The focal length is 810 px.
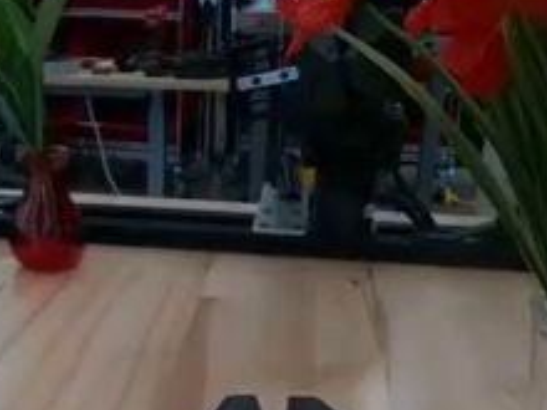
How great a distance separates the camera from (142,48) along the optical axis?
11.348 feet

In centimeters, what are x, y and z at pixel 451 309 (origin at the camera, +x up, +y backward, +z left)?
(-8.4, -64.9, -14.0)

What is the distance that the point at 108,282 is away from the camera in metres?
0.670

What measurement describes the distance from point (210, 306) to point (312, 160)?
7.57 inches

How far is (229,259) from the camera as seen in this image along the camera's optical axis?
744mm

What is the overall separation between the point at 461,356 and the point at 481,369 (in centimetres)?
2.3

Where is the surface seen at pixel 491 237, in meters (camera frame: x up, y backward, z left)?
(-0.032, -0.760, -0.198)

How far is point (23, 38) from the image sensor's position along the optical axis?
0.600 metres

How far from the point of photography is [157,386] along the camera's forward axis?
495 millimetres

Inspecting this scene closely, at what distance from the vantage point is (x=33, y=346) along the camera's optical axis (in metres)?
0.543

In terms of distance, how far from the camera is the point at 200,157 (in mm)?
3688

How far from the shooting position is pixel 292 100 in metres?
0.618

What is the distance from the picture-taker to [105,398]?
47.7 cm

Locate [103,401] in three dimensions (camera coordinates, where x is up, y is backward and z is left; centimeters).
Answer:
(-11.9, -47.3, 10.4)

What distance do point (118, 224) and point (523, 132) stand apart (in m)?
0.589
